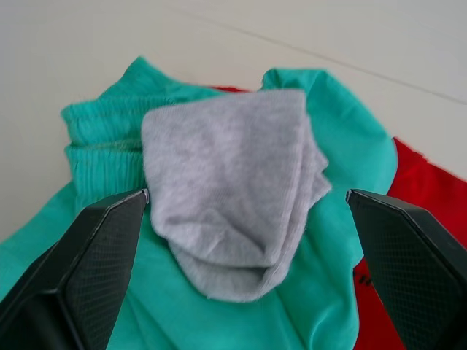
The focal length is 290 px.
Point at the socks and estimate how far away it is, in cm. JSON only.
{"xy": [233, 187], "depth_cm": 13.5}
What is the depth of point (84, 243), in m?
0.061
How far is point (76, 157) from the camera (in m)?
0.142
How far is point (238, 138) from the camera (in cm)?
14.8
